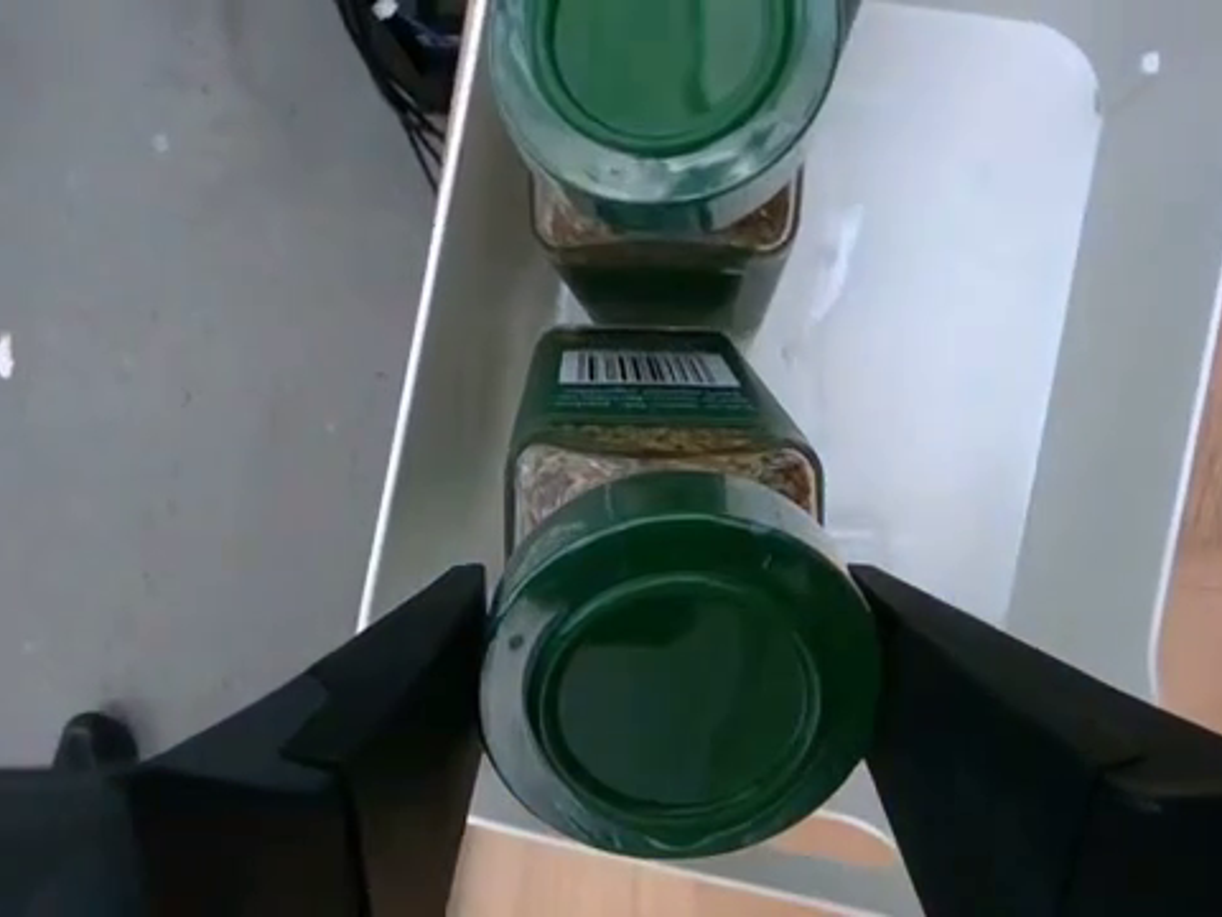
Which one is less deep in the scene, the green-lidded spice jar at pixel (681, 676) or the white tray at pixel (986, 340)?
It looks like the green-lidded spice jar is nearer.

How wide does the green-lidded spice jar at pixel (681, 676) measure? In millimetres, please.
38 millimetres or so.

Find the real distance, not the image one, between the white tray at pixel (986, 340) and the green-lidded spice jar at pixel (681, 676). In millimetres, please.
Best guess: 152 millimetres.

